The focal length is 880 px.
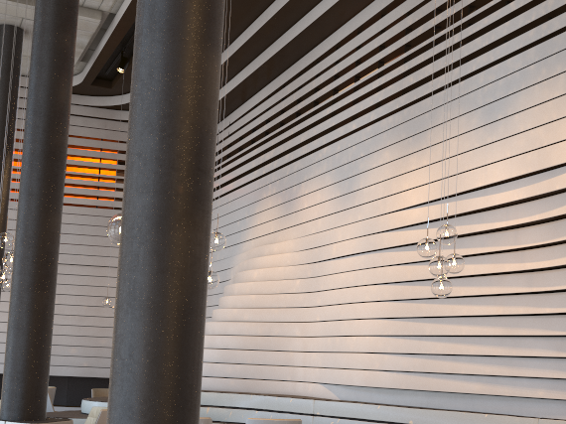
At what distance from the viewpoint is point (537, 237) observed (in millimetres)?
7069

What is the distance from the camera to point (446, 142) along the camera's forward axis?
812cm

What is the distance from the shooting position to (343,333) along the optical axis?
9642 mm

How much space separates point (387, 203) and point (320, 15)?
109 inches

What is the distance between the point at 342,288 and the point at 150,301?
21.4 feet

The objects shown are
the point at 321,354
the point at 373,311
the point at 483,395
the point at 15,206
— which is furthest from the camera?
the point at 15,206

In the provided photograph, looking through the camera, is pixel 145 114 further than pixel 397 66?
No

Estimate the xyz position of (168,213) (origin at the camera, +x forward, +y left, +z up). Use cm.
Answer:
(359, 46, -1)

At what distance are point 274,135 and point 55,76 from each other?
5.01 meters

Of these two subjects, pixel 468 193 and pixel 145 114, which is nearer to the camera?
pixel 145 114

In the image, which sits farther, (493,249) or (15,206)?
(15,206)

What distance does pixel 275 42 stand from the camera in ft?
39.2

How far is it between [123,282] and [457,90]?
204 inches

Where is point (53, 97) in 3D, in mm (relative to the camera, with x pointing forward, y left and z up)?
(7924, 2006, 992)

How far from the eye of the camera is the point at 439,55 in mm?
8538

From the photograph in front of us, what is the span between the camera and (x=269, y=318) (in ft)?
36.1

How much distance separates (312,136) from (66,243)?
661cm

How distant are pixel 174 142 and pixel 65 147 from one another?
181 inches

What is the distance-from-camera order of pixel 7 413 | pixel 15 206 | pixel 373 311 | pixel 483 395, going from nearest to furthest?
pixel 7 413 → pixel 483 395 → pixel 373 311 → pixel 15 206

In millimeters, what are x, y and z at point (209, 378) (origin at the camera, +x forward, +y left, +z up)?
(11004, 930, -2103)

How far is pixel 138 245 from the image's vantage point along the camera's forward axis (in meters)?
3.59

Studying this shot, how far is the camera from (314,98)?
1142 centimetres

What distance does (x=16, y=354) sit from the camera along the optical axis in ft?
24.7
